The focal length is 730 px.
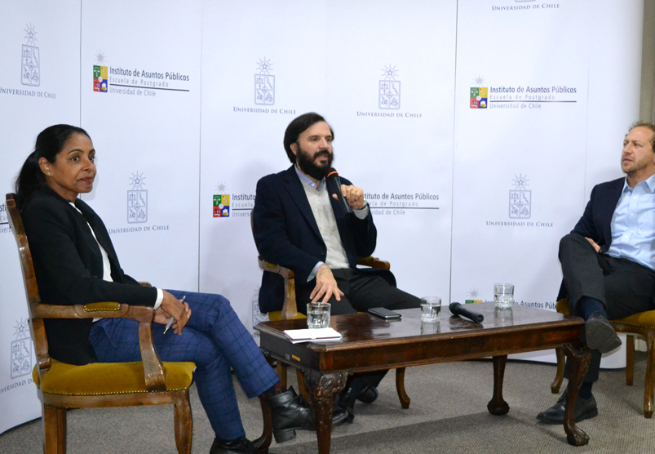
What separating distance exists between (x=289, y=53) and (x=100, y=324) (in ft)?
8.13

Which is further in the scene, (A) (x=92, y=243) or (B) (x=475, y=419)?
(B) (x=475, y=419)

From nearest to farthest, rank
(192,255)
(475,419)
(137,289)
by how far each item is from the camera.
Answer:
(137,289)
(475,419)
(192,255)

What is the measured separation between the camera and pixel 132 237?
13.2 ft

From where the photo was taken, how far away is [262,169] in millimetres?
4524

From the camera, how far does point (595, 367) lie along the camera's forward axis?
3.41m

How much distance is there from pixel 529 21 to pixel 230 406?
315cm

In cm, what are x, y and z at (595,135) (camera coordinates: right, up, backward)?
(166, 57, -447)

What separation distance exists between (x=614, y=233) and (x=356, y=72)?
1.90 metres

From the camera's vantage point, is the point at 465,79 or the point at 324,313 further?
the point at 465,79

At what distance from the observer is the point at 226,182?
442 cm

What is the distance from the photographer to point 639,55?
175 inches

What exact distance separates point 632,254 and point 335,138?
1.94 metres

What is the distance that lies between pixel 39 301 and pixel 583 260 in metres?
2.43

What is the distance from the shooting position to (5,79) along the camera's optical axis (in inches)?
129

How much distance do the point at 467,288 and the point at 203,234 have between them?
5.74 ft

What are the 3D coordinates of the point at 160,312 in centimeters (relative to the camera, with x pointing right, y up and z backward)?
(-57, -29, -250)

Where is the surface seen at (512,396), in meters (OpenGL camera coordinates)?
(1.00, -0.92, -3.88)

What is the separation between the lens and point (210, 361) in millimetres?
2692

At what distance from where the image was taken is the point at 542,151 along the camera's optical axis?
4609 mm

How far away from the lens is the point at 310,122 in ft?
12.5

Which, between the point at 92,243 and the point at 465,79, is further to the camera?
the point at 465,79

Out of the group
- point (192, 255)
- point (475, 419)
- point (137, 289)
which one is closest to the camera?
point (137, 289)
